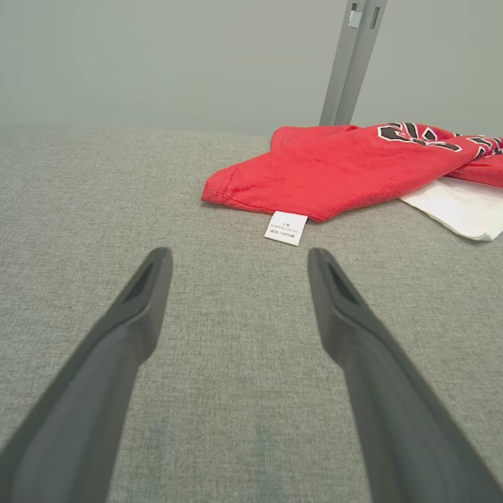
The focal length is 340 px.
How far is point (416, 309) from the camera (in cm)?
21.3
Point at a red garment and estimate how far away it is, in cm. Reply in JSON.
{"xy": [336, 168], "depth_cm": 31.7}
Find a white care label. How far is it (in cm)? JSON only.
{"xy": [286, 222], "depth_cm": 26.2}
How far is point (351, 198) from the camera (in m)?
0.281
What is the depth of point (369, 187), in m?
0.293
